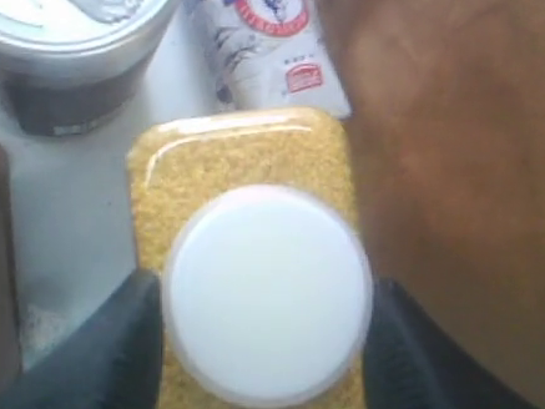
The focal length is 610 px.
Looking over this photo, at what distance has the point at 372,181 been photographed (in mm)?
264

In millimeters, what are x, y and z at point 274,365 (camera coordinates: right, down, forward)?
(0, 25, 97)

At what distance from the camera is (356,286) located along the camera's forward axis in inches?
4.05

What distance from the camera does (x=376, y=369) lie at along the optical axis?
89 mm

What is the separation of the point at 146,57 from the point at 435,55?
0.10 meters

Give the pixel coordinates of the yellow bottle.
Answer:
(247, 151)

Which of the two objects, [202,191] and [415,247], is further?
[415,247]

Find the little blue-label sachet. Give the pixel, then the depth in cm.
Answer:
(257,8), 24.8 cm

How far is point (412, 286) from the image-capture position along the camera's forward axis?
0.797ft

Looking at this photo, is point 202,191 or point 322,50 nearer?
point 202,191

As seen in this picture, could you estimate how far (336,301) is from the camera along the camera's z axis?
10.2 cm

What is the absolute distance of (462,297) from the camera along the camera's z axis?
21.3cm

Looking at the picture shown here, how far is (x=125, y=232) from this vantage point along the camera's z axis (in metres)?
0.27

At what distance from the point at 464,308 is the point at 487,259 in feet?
0.08

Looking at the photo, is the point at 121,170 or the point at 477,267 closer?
the point at 477,267

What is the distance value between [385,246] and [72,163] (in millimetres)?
139

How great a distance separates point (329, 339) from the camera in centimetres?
10.0

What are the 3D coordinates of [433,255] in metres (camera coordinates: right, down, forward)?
(0.059, 0.018, 0.226)

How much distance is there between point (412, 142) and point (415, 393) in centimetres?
15.9
